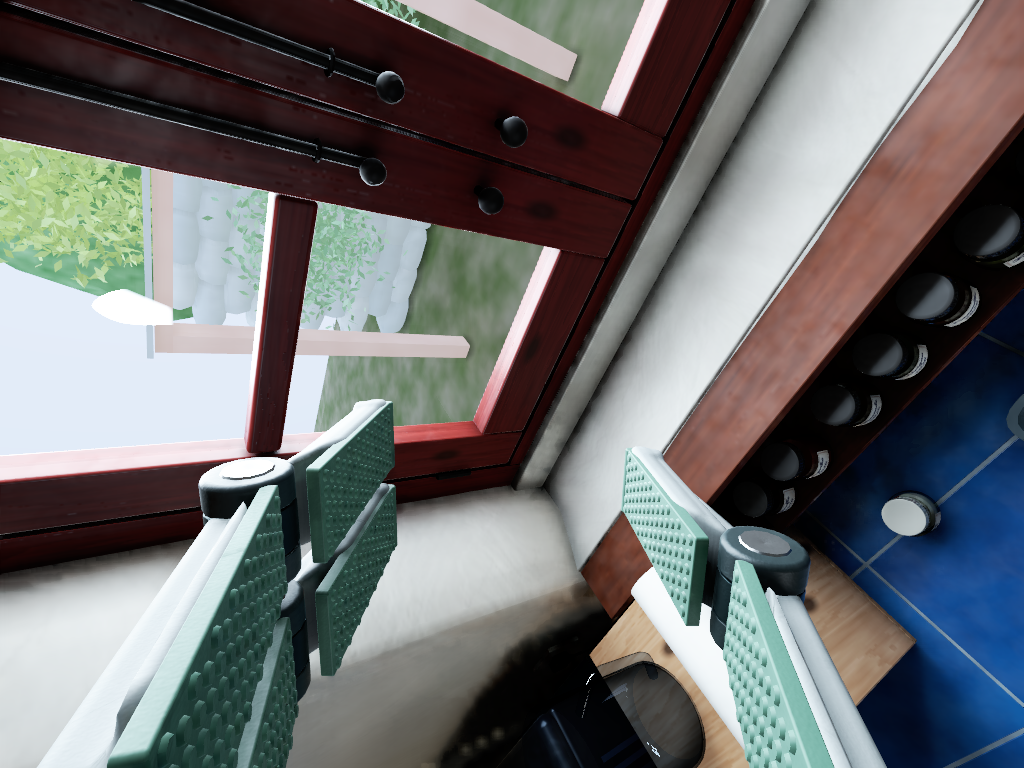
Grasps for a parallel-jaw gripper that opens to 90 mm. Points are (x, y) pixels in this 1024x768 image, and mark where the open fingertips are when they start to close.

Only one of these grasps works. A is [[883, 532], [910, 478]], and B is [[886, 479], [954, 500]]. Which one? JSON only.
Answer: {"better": "A", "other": "slips"}

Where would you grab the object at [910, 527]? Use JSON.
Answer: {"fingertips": [[891, 489], [938, 537]]}

